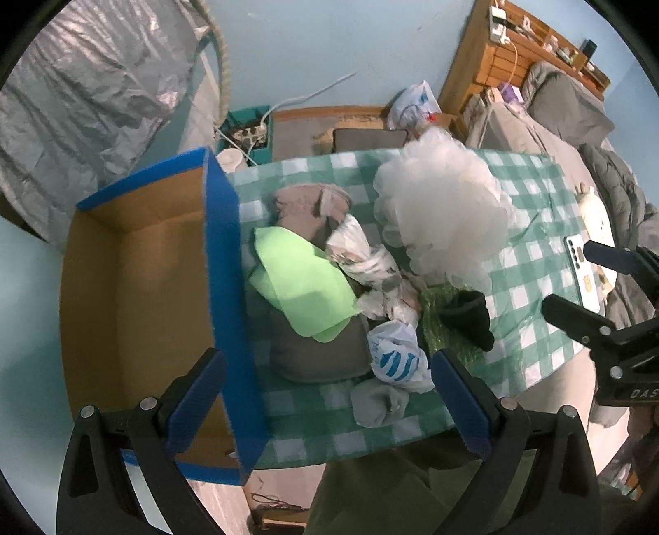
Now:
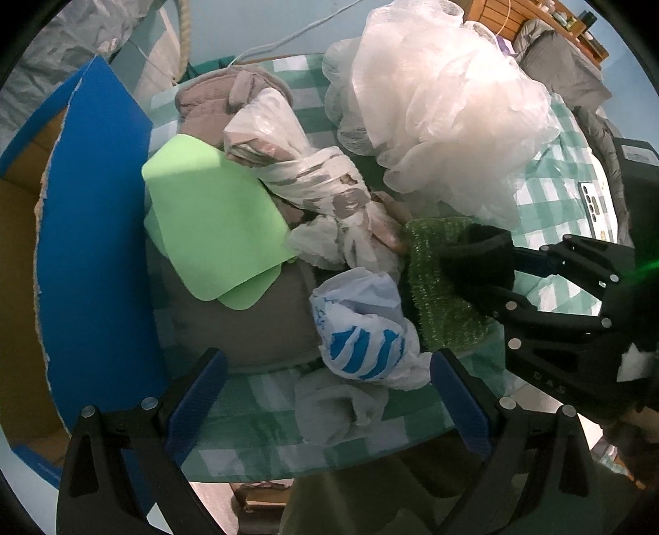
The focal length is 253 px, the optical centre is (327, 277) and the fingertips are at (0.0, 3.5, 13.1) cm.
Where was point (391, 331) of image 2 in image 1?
[412, 354]
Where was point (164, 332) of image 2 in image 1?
[259, 356]
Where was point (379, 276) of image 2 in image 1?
[405, 324]
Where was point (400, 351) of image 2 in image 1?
[416, 365]
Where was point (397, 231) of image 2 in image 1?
[416, 297]
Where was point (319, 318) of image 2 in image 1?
[373, 347]
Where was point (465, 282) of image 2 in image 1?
[455, 328]
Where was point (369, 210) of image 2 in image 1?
[401, 286]
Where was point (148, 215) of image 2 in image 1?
[256, 278]
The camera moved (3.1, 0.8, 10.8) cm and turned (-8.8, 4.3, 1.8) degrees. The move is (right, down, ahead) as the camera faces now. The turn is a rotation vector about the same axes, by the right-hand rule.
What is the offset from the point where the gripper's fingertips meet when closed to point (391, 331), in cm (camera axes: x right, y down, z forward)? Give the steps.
Match in image 1: (412, 354)
Lens distortion: too large to triangulate
Depth by eye ≈ 11.5 cm
Right of the camera ≈ 3.0 cm
Down from the camera ≈ 2.6 cm
Offset = (right, down, depth) − fingertips = (3.0, 2.6, 11.5) − (0.0, 3.5, 13.1) = (3.0, -0.9, -1.6) cm
If I closed now, would that point be between the fingertips? maybe
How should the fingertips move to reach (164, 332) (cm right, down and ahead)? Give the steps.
Match in image 1: (259, 356)
Lens distortion: too large to triangulate
Depth by eye ≈ 16.0 cm
Right of the camera ≈ -12.5 cm
Down from the camera ≈ 4.2 cm
Offset = (right, down, depth) − fingertips = (-12.5, 4.2, 16.0) − (0.0, 3.5, 13.1) = (-12.5, 0.7, 2.9) cm
If I closed now, would that point be between the fingertips? no
